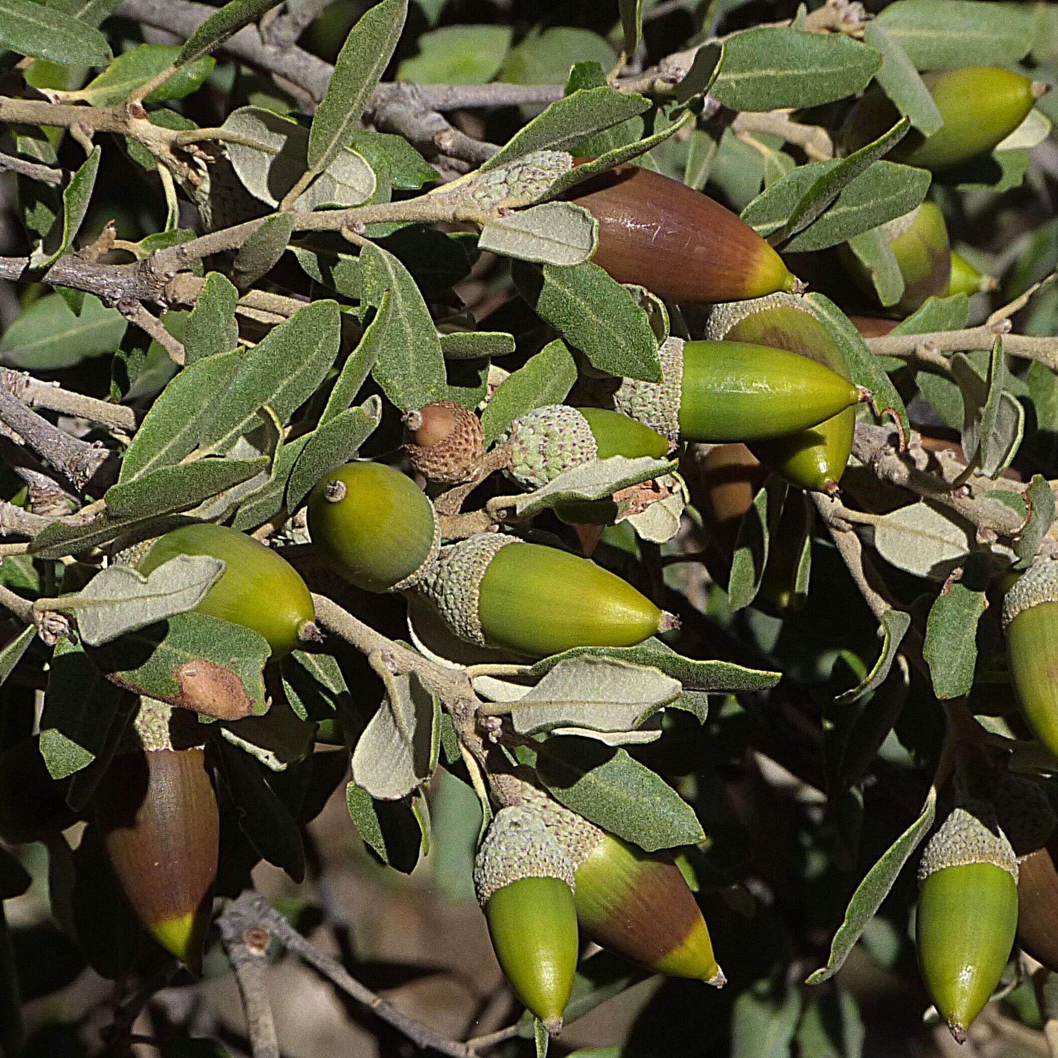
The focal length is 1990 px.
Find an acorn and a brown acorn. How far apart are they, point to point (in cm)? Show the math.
Acorn: pixel (161, 834), depth ≈ 22.6 cm
Brown acorn: pixel (678, 241), depth ≈ 22.4 cm
Gap across the image ≈ 8.9 cm
Depth gap = 22.6 - 22.4 = 0.2 cm
Total distance = √(gap across the image² + depth gap²) = √(8.9² + 0.2²) = 8.9 cm
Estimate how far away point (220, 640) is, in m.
0.20
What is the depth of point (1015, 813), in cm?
24.5
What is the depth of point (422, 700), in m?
0.20
